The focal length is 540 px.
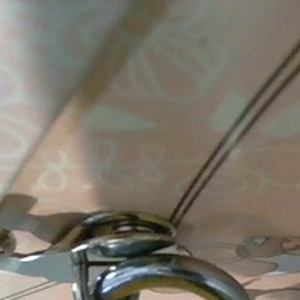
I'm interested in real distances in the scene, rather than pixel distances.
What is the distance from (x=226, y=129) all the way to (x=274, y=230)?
0.092 feet

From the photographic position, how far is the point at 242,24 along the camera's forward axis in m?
0.050

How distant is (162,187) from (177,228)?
0.037 ft

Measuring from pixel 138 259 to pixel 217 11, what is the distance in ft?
0.137

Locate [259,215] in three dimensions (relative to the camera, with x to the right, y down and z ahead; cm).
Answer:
(1.6, 1.0, 8.1)

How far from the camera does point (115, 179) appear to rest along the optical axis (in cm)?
7.4

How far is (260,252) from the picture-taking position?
0.091 meters

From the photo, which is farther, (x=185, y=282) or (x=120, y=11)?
(x=185, y=282)

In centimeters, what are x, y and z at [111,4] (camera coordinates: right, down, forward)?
(-0.3, -1.2, 5.0)

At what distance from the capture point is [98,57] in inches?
2.18

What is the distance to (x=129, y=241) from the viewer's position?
7.9cm

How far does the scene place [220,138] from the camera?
2.56 inches

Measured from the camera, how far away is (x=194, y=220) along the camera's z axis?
81 millimetres

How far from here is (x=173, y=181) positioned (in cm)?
7.4

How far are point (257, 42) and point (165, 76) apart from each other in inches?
0.40

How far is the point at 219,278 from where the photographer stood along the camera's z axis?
79 millimetres

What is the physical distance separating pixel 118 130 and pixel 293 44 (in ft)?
0.076

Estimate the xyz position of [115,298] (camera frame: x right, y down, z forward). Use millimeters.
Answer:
(-5, 21, 79)
